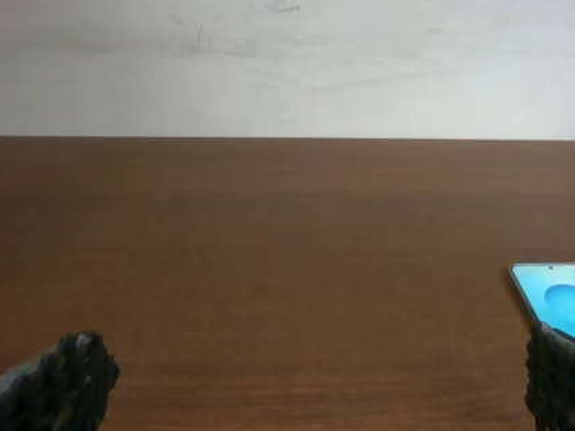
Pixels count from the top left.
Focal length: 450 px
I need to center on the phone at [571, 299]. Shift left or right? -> right
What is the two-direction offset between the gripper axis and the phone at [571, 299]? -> right 0.190 metres, then down 0.149 metres
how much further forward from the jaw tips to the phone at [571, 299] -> 0.199 metres
